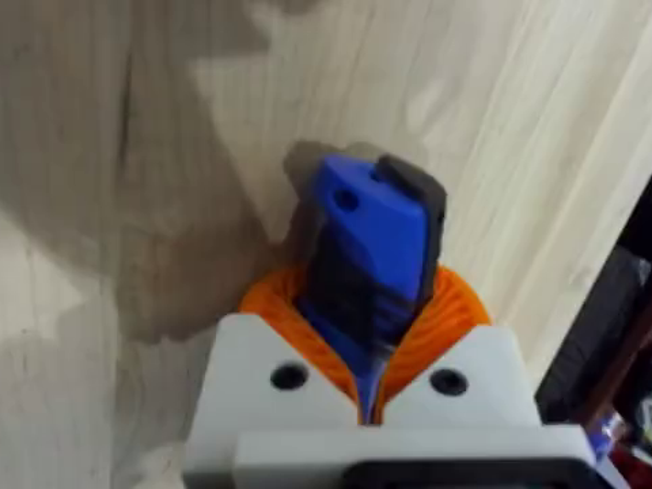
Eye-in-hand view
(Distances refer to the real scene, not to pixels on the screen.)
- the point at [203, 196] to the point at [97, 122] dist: 36 millimetres
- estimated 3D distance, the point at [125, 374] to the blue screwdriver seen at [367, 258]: 94 millimetres
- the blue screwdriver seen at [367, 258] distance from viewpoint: 158 millimetres
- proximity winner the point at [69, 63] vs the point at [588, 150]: The point at [69, 63]
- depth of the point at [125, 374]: 178 millimetres
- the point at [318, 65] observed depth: 147 millimetres
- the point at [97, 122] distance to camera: 127 millimetres
